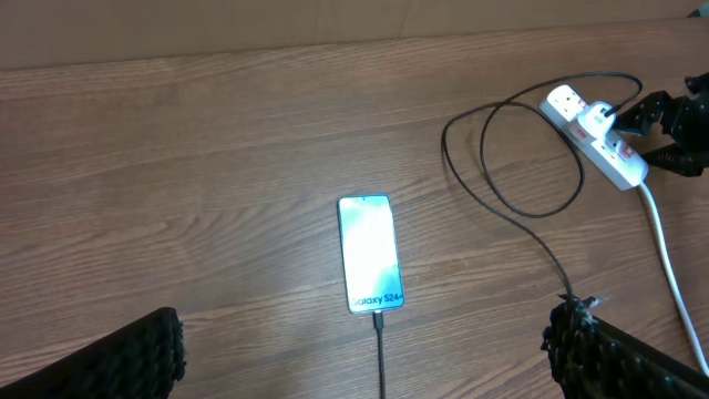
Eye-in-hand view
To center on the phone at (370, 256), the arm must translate right.
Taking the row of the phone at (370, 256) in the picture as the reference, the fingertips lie below it.
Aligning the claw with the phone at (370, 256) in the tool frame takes 2.0 centimetres to the right and 21.4 centimetres down.
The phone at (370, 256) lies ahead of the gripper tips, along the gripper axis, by 33.8 centimetres.
